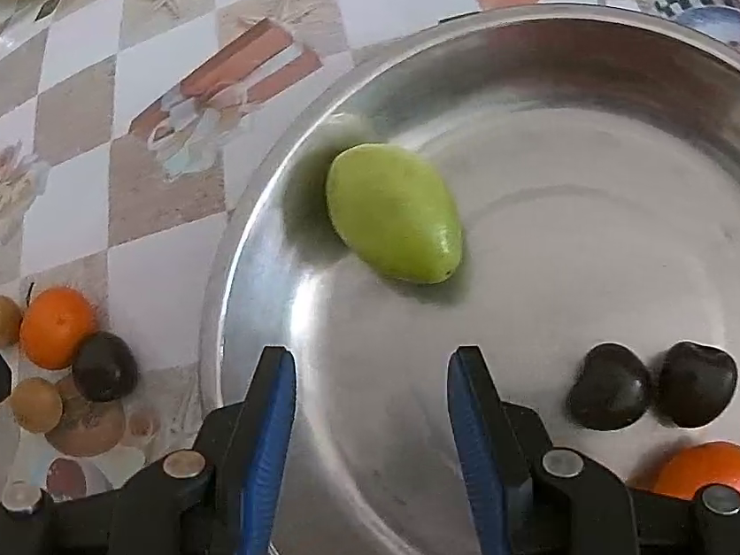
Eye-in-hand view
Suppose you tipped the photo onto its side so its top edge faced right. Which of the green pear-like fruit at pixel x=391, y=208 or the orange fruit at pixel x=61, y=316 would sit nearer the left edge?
The orange fruit.
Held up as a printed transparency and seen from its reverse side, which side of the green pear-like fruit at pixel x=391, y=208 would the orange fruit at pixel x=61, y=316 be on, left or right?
Right.
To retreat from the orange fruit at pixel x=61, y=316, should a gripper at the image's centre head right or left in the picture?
Right.
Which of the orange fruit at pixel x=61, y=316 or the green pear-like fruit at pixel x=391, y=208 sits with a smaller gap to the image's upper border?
The green pear-like fruit.
